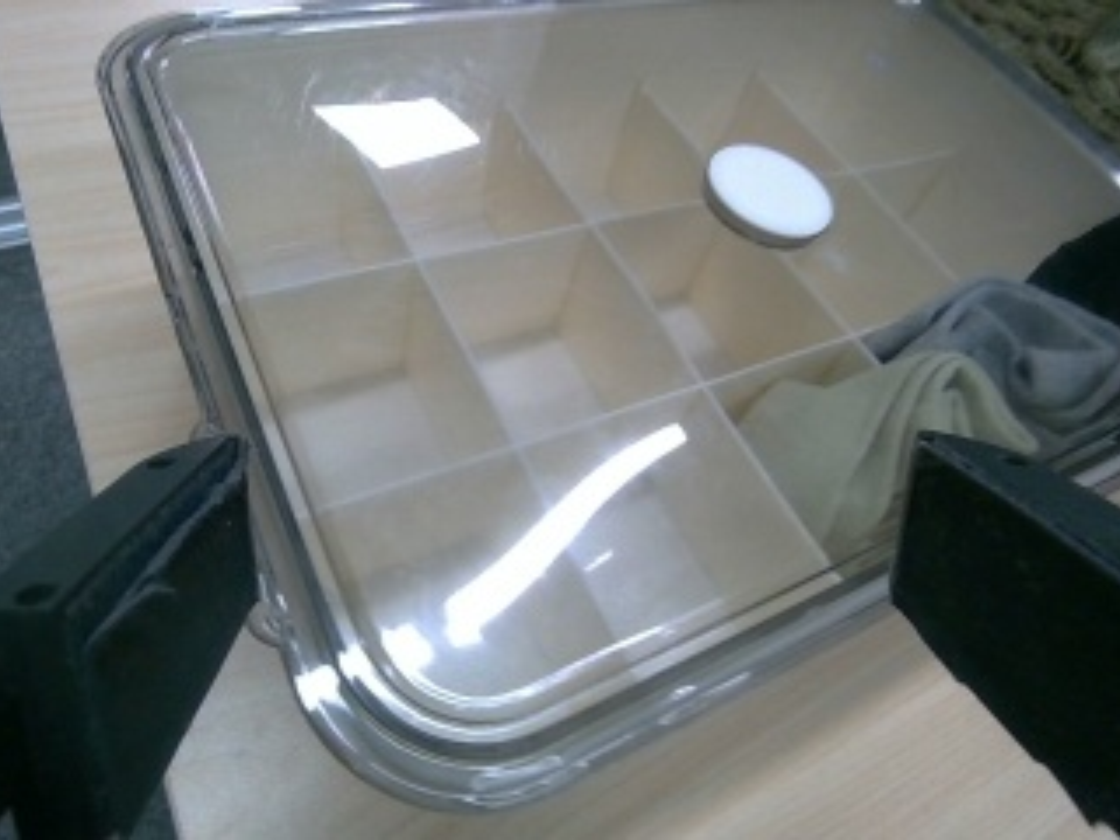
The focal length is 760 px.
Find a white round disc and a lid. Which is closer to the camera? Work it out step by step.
White round disc: pixel (771, 201), depth ≈ 19.6 cm
Lid: pixel (568, 397), depth ≈ 25.2 cm
Comparison: 19.6 < 25.2
Closer: white round disc
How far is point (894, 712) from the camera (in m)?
0.21
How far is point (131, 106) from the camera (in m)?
0.17
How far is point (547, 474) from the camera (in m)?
0.19
